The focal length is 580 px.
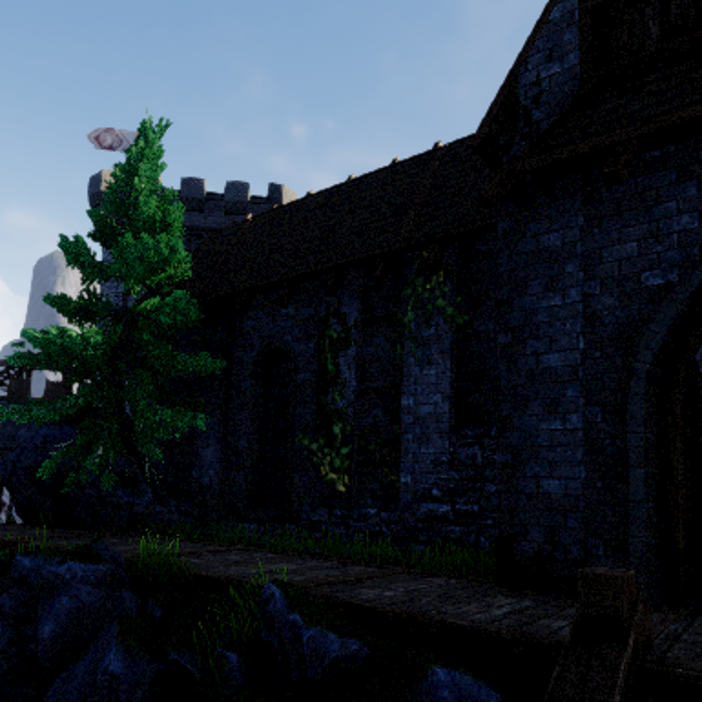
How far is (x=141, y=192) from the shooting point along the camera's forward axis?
1334 centimetres

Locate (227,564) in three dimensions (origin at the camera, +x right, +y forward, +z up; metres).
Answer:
(-1.68, 7.36, -2.87)

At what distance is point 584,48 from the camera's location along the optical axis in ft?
26.9

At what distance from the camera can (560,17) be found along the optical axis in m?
8.45

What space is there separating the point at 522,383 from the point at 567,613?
2.84m

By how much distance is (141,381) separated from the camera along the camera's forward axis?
12.3 metres

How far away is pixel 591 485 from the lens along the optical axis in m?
6.88

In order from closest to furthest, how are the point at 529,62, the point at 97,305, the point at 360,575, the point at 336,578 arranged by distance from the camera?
1. the point at 336,578
2. the point at 360,575
3. the point at 529,62
4. the point at 97,305

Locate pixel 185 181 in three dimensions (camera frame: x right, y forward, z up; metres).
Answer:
(-9.58, 33.37, 9.37)

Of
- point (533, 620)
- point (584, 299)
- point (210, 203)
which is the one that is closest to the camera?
point (533, 620)

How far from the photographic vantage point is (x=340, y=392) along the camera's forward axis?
12.4 metres

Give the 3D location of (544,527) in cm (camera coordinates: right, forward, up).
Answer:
(218, 697, -209)

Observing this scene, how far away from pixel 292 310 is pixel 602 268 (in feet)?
25.5

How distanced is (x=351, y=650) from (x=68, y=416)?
11.6 m

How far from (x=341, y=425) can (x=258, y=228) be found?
722 cm

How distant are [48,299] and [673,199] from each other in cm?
1152

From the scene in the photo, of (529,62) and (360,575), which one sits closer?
(360,575)

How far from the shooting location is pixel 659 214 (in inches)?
286

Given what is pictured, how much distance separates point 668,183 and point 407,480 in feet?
20.2

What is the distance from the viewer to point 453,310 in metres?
11.4

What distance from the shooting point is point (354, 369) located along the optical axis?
12.4m

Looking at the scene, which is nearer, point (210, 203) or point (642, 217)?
point (642, 217)

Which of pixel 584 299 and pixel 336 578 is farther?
pixel 584 299
